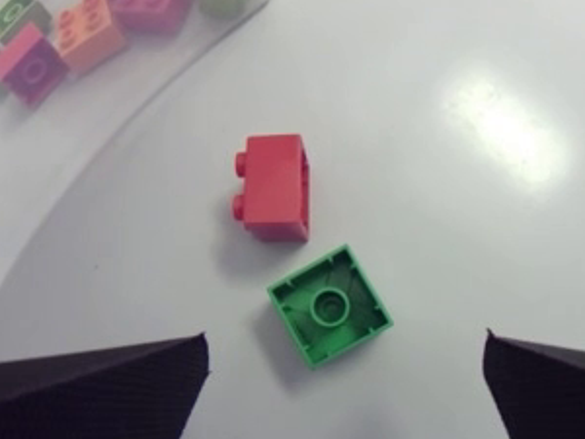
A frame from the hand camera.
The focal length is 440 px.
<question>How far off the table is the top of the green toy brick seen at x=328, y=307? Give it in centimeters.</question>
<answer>2.2 centimetres</answer>
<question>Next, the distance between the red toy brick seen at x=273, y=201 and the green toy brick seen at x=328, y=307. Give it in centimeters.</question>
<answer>4.1 centimetres</answer>
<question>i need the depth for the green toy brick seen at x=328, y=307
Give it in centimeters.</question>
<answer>15.3 centimetres</answer>
